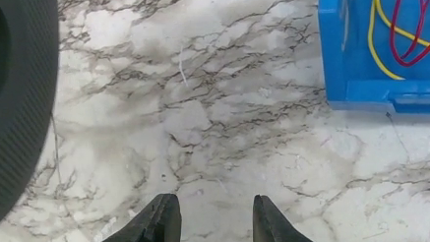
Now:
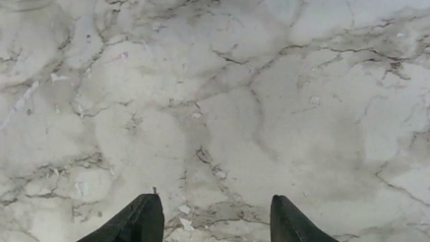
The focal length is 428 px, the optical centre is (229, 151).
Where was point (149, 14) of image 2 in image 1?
[220, 155]
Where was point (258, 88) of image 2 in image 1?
[330, 217]
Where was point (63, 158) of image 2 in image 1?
out of view
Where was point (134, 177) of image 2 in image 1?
out of view
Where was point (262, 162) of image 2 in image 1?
out of view
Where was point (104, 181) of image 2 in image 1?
out of view
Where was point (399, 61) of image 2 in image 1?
out of view
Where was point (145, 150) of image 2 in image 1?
out of view
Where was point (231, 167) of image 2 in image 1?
out of view
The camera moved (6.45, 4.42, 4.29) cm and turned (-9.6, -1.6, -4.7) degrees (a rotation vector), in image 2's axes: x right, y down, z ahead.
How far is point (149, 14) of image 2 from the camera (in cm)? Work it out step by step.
In image 1: (220, 155)
Lens distortion: small
With the camera's turn undone = (220, 155) rotated by (9.6, 1.6, 4.7) degrees = (235, 83)
Disparity in x = 235 − 149 = 86 px
Pixels from centre = 235 − 229 = 6 px
Depth = (focal length × move right − pixels from centre × move ahead) ÷ disparity = (428 × 6.45 − 6 × 4.29) ÷ 86 = (2760.6 − 25.74) ÷ 86 = 2734.86 ÷ 86 = 31.8 cm
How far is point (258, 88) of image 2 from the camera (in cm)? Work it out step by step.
In image 1: (330, 217)
Lens distortion: small
With the camera's turn undone = (330, 217) rotated by (9.6, 1.6, 4.7) degrees = (338, 154)
Disparity in x = 338 − 258 = 80 px
Pixels from centre = 338 − 229 = 109 px
Depth = (focal length × move right − pixels from centre × move ahead) ÷ disparity = (428 × 6.45 − 109 × 4.29) ÷ 80 = (2760.6 − 467.61) ÷ 80 = 2292.99 ÷ 80 = 28.7 cm
